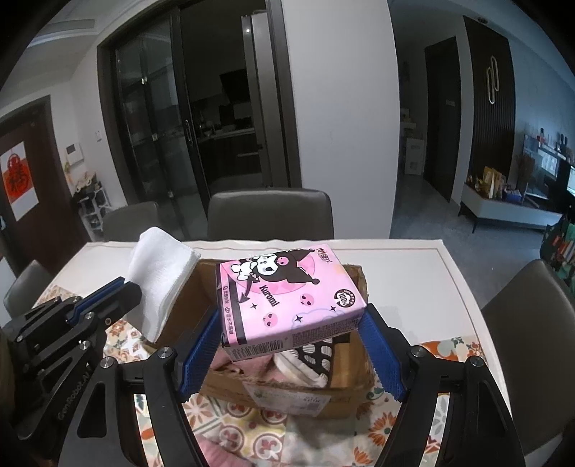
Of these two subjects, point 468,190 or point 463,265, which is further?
point 468,190

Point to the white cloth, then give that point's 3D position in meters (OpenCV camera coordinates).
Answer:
(160, 280), at (-0.093, 0.024, 0.137)

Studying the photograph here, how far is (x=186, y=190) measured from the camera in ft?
5.193

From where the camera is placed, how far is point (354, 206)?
4.391ft

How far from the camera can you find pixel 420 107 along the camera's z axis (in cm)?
238.9

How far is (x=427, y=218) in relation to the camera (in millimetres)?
1916

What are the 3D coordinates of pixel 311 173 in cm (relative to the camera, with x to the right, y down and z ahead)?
(12.3, -43.7, 125.0)

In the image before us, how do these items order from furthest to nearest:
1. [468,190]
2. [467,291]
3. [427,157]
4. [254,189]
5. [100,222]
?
[427,157], [468,190], [100,222], [254,189], [467,291]

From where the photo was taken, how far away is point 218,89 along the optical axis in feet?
8.562

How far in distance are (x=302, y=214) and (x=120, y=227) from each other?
2.333 feet

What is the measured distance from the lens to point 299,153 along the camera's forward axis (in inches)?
46.93

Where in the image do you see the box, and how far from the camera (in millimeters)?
(323,390), 142 millimeters

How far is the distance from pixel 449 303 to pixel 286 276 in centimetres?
39.4

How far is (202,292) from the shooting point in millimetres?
312

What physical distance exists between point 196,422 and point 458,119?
293.4 cm

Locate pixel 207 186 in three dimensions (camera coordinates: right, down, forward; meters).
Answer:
(-0.618, -0.453, 1.523)

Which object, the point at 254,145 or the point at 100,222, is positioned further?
the point at 254,145

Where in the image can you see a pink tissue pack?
(288,298)

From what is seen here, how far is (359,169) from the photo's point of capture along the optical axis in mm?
1188

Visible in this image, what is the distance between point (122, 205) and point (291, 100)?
1696 millimetres
